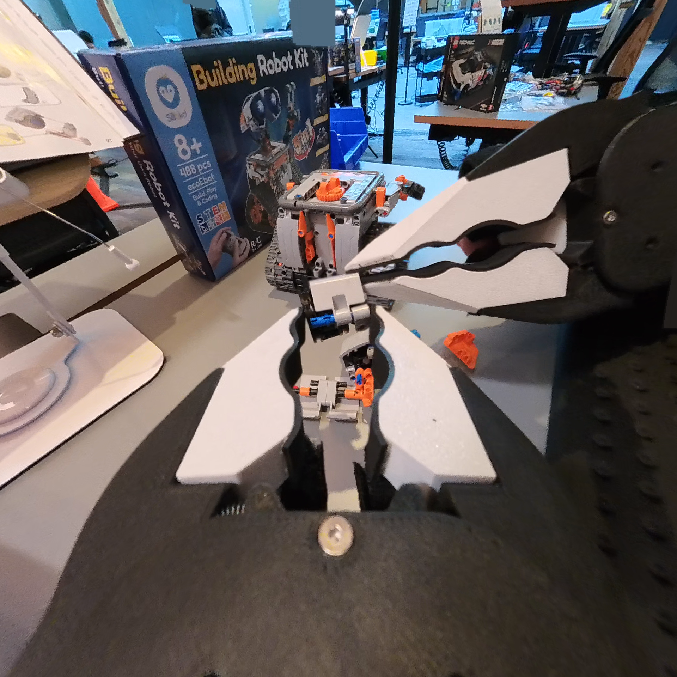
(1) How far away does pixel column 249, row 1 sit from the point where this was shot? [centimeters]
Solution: 495.0 centimetres
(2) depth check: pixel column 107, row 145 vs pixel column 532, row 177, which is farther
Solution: pixel column 107, row 145
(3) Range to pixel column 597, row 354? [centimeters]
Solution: 24.4 centimetres
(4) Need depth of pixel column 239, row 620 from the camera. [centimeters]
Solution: 4.0 centimetres
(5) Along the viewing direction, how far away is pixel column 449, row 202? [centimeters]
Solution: 12.3 centimetres
